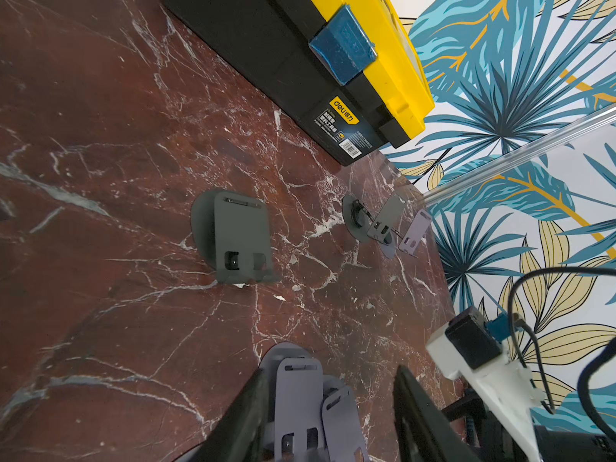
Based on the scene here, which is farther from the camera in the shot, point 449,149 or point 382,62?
point 449,149

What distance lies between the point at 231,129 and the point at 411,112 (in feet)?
0.82

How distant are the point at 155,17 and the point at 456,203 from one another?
87.4 centimetres

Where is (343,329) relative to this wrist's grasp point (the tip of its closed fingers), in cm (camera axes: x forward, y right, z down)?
(24.4, 3.9, 7.2)

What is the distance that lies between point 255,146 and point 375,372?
328mm

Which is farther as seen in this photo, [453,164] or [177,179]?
[453,164]

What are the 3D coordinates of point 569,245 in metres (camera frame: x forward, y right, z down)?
(0.600, 0.665, 0.033)

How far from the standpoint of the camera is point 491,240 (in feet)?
2.41

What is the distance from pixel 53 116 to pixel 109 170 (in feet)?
0.14

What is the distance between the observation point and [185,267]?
224mm

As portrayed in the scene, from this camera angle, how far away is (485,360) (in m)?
0.17

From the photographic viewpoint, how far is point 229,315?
23.7cm

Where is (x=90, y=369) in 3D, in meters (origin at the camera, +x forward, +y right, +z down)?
(0.166, -0.128, 0.077)

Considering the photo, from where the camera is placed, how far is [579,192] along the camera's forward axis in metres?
0.61

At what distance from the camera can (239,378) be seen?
0.23 metres

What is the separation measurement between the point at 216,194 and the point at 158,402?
0.15 meters

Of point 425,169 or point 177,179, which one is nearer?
point 177,179

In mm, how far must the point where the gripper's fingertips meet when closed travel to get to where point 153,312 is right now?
158

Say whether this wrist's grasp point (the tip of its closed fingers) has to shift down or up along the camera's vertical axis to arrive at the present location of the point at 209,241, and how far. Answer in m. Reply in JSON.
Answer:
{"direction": "up", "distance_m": 0.041}

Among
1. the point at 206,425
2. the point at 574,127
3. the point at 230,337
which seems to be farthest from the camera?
the point at 574,127

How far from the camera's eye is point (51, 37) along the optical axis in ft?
0.70

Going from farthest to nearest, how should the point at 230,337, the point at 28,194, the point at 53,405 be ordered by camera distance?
the point at 230,337
the point at 28,194
the point at 53,405

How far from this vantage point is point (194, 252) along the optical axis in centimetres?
23.4

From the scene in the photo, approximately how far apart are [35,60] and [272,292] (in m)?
0.24

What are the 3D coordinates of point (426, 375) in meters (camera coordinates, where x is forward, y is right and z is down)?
(0.463, 0.220, 0.250)

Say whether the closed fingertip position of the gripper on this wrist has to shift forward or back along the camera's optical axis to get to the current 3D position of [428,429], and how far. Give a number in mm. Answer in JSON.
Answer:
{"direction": "back", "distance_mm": 32}

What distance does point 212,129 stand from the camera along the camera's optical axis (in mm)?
293
